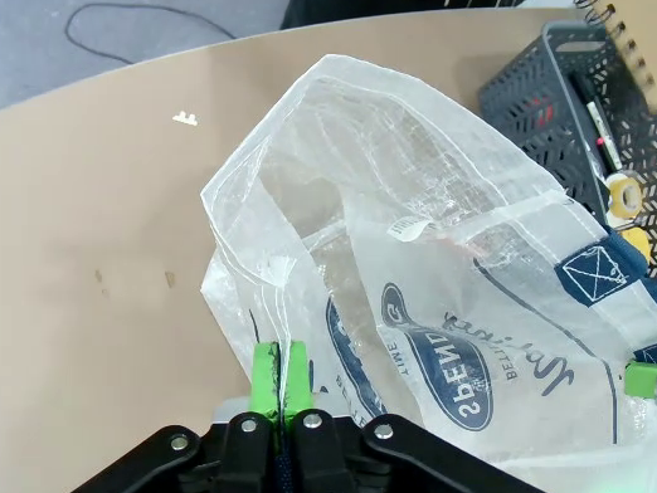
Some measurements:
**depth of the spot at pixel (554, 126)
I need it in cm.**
34.9

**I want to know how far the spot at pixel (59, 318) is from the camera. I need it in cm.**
32.6

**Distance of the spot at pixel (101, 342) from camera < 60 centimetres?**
Yes.

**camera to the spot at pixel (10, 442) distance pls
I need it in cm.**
30.2

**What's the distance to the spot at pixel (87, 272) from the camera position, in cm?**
33.6

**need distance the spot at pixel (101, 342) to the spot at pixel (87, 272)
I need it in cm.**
5.9

